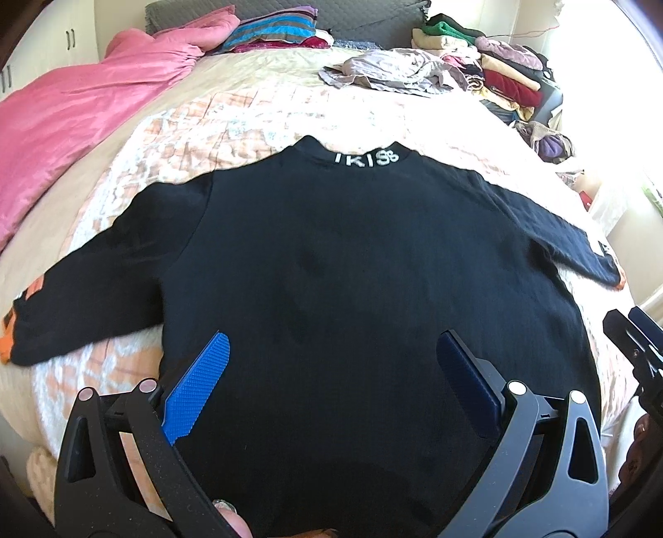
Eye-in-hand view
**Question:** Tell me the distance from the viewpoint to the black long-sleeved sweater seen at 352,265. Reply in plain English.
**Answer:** It's about 8.0 in away.

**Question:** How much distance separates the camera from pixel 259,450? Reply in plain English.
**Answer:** Maybe 4.8 in.

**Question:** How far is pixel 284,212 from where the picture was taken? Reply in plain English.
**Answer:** Its depth is about 9.2 in.

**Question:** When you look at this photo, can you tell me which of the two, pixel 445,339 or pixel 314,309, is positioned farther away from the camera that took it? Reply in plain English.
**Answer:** Pixel 314,309 is further.

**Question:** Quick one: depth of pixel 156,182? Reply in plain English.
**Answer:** That's 8.6 in.

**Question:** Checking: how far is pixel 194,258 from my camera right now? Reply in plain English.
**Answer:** 7.6 in or so.

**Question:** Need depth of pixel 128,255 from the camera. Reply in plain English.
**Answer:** Close to 7.4 in.

